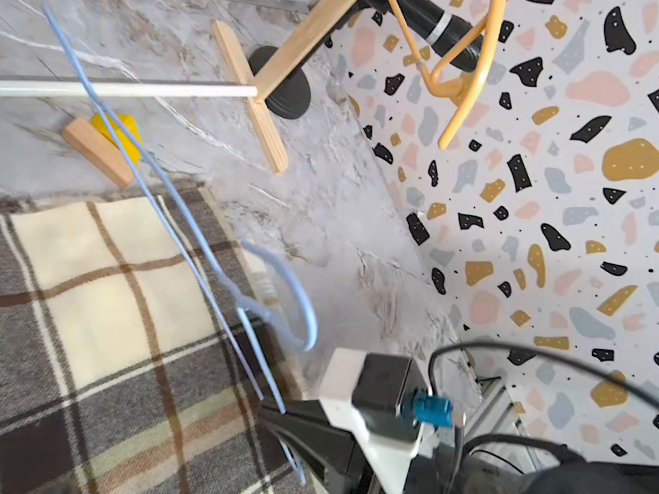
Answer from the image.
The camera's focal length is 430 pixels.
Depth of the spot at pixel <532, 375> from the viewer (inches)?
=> Approximately 30.5in
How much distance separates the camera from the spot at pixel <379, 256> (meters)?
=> Approximately 0.681m
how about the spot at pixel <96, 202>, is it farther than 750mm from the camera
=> No
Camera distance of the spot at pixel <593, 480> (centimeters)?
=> Approximately 21.0cm
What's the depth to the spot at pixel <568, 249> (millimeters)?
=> Approximately 704mm
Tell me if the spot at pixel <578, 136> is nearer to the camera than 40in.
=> Yes
